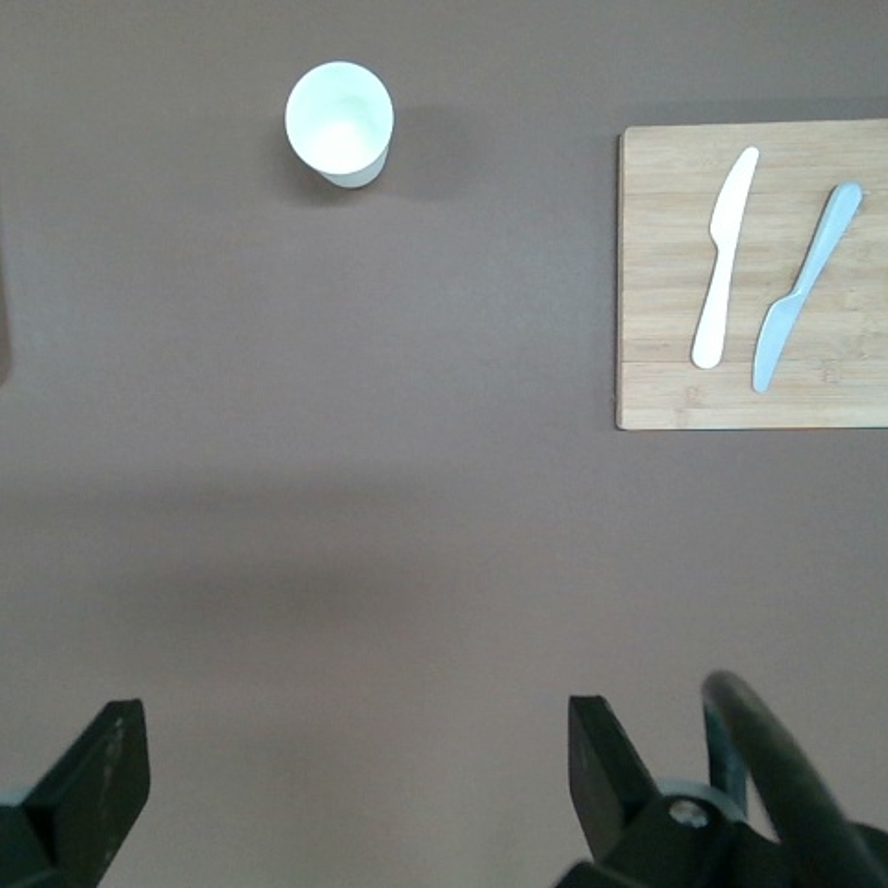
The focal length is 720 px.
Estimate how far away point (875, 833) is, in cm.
9.8
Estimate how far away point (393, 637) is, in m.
0.622
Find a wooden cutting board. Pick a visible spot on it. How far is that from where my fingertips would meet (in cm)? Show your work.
Where the fingertips would meet: pixel (356, 707), depth ≈ 16.4 cm
Wooden cutting board: pixel (863, 365), depth ≈ 56.9 cm
Ahead = object depth − fingertip depth = 56.9 − 16.4 = 40.5 cm
Right of the fingertips ≈ 37.9 cm
Down from the fingertips ≈ -12.5 cm
Straight-line distance = √(ahead² + right² + down²) = √(40.5² + 37.9² + (-12.5)²) = 56.9 cm
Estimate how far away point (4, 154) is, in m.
0.594
